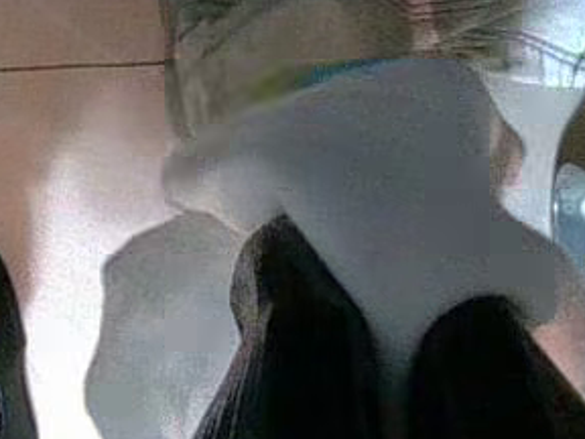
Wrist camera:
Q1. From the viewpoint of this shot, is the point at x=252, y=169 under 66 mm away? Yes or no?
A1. No.

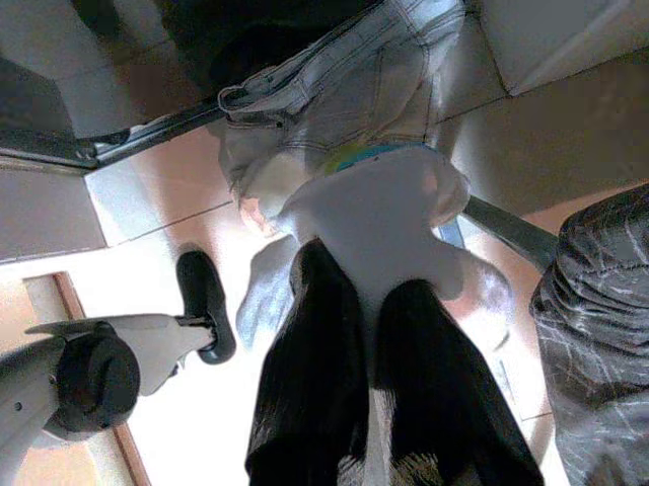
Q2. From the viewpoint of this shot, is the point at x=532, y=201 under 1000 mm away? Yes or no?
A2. Yes.

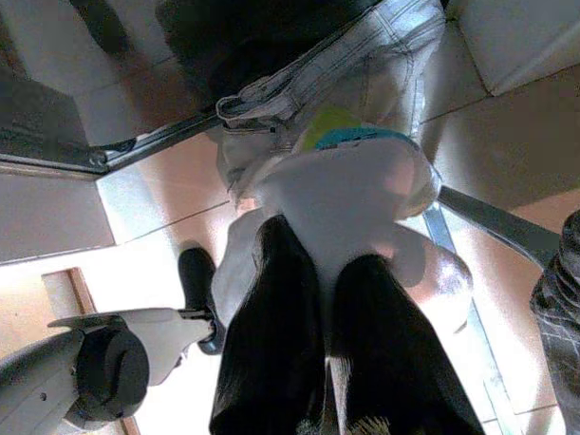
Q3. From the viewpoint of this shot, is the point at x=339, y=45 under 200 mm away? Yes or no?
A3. No.

